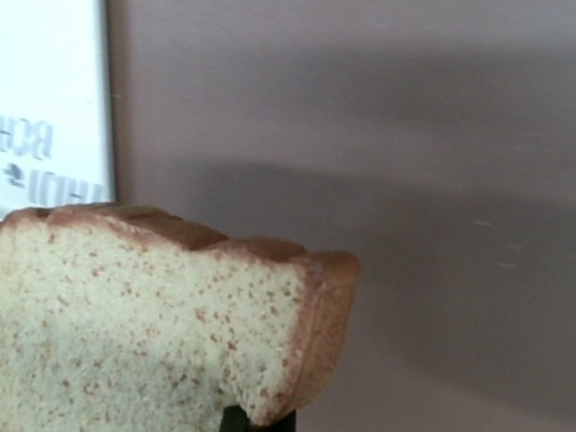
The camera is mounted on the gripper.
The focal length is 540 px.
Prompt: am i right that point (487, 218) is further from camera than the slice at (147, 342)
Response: yes

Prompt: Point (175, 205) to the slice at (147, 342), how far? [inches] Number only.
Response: 8.2

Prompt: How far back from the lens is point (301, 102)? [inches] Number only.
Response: 11.8

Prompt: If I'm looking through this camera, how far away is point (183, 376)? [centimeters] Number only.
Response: 15.2

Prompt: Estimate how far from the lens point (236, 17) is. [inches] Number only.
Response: 11.9

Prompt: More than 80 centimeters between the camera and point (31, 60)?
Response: no

